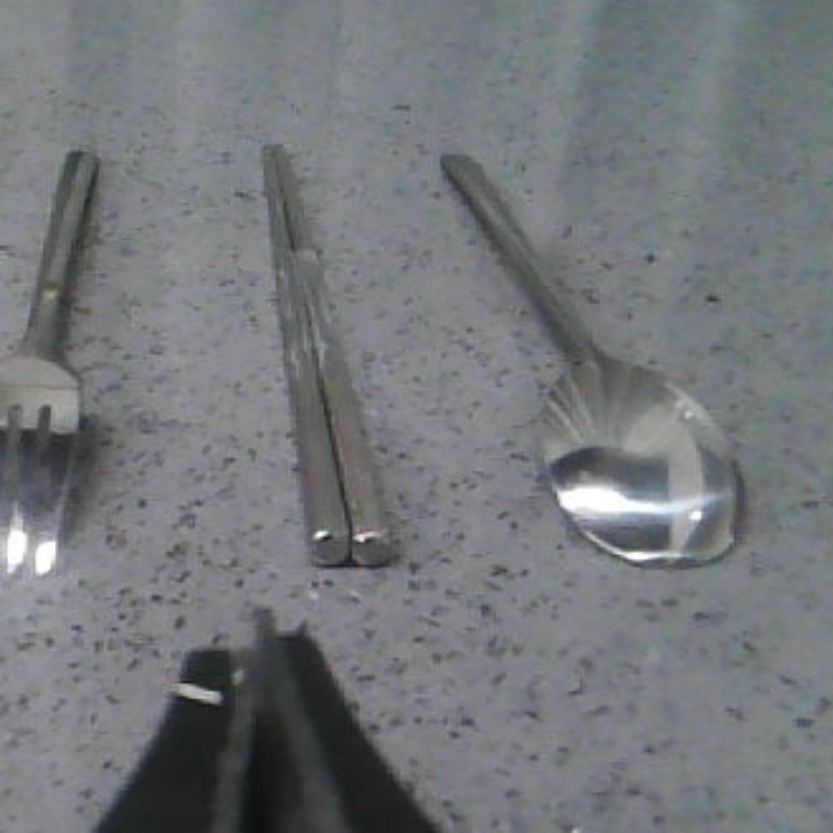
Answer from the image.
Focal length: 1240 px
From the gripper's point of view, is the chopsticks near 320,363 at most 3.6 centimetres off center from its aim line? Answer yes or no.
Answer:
Yes.
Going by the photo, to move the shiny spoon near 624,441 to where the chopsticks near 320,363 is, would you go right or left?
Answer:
left
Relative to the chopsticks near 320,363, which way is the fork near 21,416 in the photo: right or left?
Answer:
left
